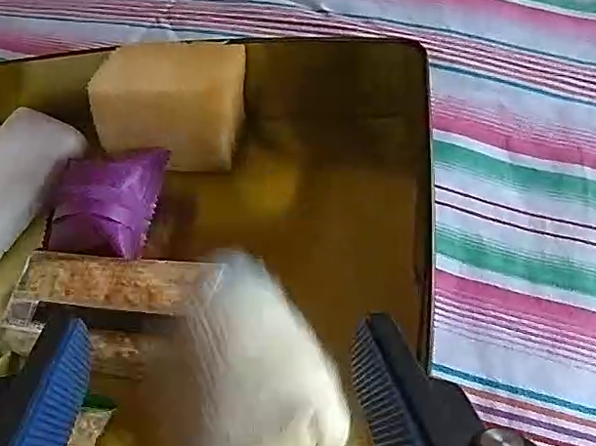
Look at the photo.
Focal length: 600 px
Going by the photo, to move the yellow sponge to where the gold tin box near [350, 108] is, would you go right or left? right
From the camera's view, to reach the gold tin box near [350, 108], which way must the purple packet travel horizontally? right
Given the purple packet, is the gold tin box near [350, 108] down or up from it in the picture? up
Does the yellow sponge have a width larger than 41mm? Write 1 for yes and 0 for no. 1
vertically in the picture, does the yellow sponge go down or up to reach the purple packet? down
